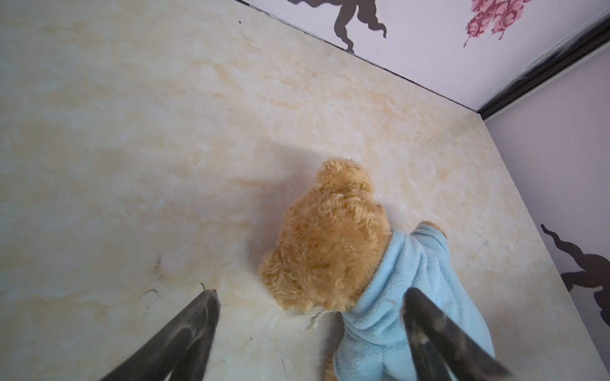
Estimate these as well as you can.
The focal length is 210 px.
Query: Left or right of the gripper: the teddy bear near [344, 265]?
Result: right
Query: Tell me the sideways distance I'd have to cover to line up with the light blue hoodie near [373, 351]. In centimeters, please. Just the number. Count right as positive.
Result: +5.8
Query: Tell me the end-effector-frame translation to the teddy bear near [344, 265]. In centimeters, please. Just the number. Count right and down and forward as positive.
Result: +3.2, +5.2, +6.9
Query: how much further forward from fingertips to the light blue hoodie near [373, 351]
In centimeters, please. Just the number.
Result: 4.2
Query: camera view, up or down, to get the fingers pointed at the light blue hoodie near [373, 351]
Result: down
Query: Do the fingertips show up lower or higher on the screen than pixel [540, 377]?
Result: higher
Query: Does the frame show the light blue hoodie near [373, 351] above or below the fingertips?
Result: below
